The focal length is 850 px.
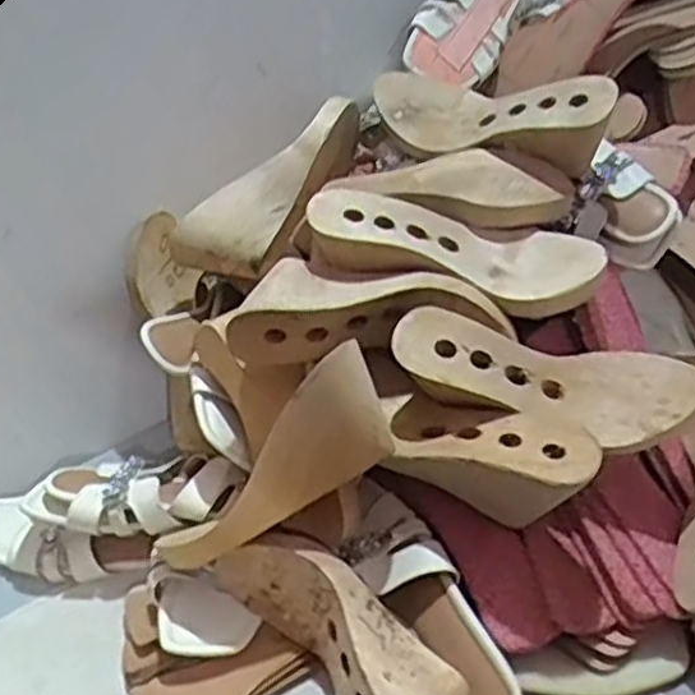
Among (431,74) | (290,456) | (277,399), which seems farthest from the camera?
(431,74)

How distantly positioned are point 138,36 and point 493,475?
1.693ft

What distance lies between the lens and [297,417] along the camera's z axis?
0.599m

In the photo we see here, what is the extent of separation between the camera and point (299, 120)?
2.692 feet

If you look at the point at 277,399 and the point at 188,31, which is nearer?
the point at 277,399

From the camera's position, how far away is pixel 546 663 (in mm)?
613

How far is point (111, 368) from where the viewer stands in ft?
2.824

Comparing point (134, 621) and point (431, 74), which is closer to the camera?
point (134, 621)

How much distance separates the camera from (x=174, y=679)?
2.141 ft

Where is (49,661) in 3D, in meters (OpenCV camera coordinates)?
(-0.233, 0.245, 0.675)

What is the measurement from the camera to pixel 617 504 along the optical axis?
64.6 centimetres

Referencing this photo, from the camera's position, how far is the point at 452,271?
656 millimetres

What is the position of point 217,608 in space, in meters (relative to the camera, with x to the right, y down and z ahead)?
(-0.101, 0.203, 0.667)

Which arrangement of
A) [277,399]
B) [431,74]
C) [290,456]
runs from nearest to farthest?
[290,456]
[277,399]
[431,74]

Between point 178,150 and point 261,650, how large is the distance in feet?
1.525

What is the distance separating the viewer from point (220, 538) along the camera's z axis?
2.033ft

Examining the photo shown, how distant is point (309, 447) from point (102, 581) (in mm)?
251

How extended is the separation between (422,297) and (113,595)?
1.181 feet

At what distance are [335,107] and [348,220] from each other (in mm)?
159

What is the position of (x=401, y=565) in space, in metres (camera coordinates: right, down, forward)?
(0.041, 0.163, 0.636)

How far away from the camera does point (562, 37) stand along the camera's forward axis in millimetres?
770

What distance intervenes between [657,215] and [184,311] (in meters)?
0.429

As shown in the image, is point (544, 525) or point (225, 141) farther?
point (225, 141)
